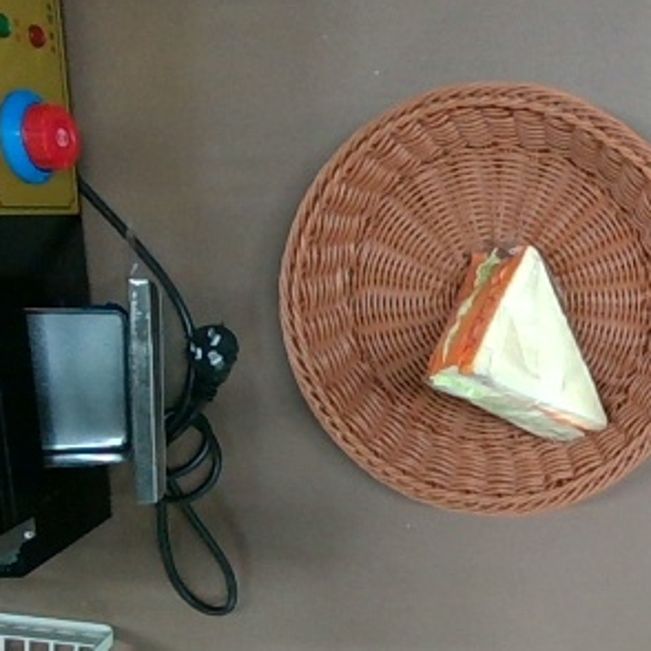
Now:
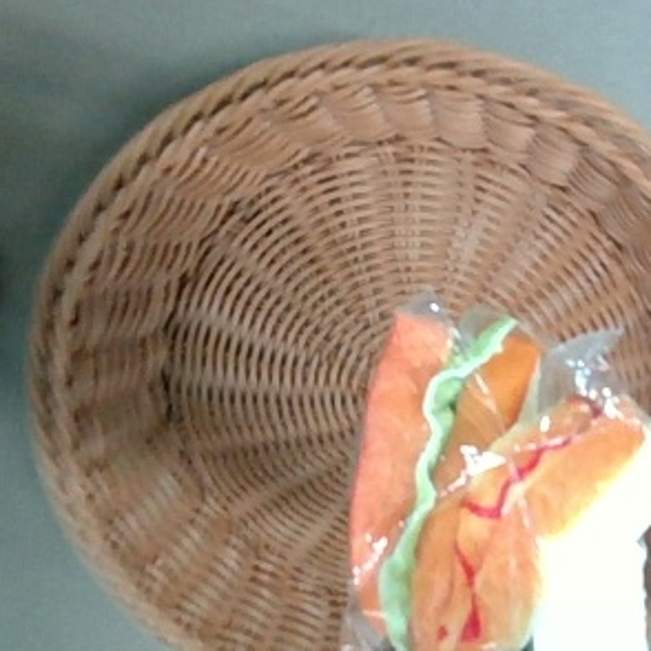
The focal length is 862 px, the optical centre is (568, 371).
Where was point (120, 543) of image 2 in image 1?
[354, 429]
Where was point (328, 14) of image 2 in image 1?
[390, 100]
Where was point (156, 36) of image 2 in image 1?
[305, 143]
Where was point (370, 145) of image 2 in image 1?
[431, 162]
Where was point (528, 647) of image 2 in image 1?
moved
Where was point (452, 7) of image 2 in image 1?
[454, 72]
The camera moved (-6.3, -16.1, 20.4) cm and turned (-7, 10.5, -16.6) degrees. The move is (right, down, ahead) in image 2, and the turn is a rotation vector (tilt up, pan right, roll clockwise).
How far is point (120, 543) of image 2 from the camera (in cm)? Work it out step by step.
In image 1: (354, 429)
Lens distortion: small
Without the rotation = (354, 429) rotated by (7, -10.5, 16.6) degrees = (184, 233)
Parallax in y = 233 - 543 = -310 px
Pixels from centre = 233 - 371 = -138 px
Depth = (focal length × move down - pixels from centre × move ahead) / parallax = (862 × (-16.1) - (-138) × 20.4) / (-310) = (-13878.2 - (-2815.2)) / (-310) = -11063 / (-310) = 35.7 cm
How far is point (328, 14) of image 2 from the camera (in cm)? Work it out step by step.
In image 1: (390, 100)
Lens distortion: small
Without the rotation = (390, 100) rotated by (7, -10.5, 16.6) degrees = (317, -106)
Parallax in y = -106 - 14 = -120 px
Pixels from centre = -106 - 371 = -477 px
Depth = (focal length × move down - pixels from centre × move ahead) / parallax = (862 × (-16.1) - (-477) × 20.4) / (-120) = (-13878.2 - (-9730.8)) / (-120) = -4147.4 / (-120) = 34.6 cm
